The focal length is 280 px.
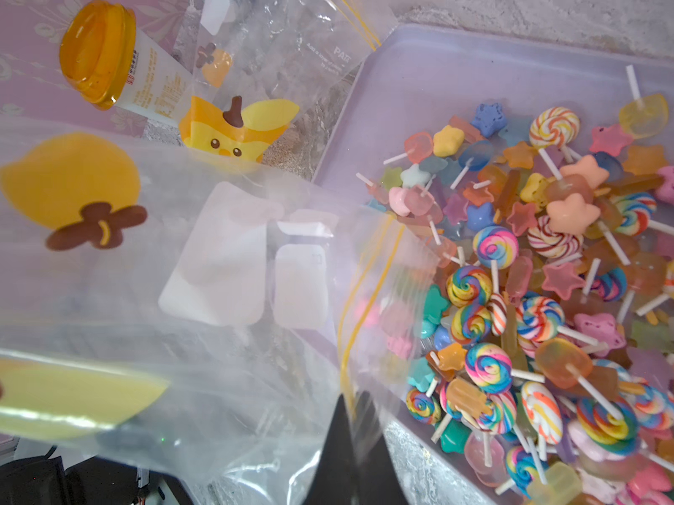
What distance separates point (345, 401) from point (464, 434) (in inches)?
5.94

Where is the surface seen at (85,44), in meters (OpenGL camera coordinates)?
(-0.246, 0.190, -0.287)

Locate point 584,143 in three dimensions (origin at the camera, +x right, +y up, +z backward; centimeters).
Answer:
(16.2, 6.6, -17.7)

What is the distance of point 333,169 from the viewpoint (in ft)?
0.878

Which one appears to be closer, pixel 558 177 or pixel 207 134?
pixel 558 177

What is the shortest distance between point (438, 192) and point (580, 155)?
90 millimetres

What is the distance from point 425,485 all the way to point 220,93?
1.105ft

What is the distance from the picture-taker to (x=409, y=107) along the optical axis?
238 millimetres

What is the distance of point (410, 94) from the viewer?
23.8 centimetres

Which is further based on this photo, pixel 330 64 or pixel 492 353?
pixel 330 64

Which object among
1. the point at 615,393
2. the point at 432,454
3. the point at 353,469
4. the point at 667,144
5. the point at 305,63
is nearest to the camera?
the point at 353,469

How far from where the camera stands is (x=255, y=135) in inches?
10.09

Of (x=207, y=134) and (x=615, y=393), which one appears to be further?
(x=207, y=134)

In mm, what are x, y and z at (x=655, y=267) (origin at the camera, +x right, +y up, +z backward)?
(176, -8, -148)

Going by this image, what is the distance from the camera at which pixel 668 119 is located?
15.9cm

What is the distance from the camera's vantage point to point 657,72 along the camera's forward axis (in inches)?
6.29

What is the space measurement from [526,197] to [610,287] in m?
0.066

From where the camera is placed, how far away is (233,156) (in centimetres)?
26.5

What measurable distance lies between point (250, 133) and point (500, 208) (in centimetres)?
21.1

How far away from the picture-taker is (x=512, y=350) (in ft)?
0.518

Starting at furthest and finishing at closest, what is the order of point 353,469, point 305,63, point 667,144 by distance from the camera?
1. point 305,63
2. point 667,144
3. point 353,469

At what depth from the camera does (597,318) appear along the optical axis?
152mm

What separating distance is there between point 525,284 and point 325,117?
8.79 inches
